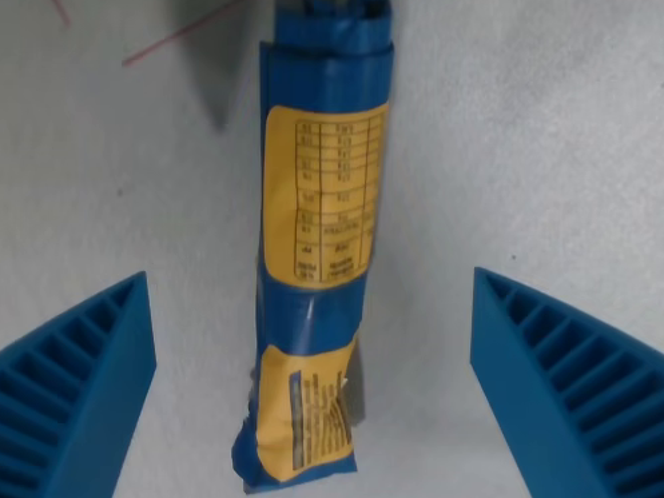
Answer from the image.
[request] Does the camera see the spot at (x=187, y=355) from a shorter distance than the spot at (x=524, y=24)?
[reply] No.
[request] What's the length of the vector from the spot at (x=524, y=24) to the spot at (x=653, y=2)?
[reply] Approx. 36 millimeters.
[request] I need the actual distance from the spot at (x=385, y=473) to the spot at (x=330, y=235), not the on-screen one.
[reply] Approx. 117 millimeters.
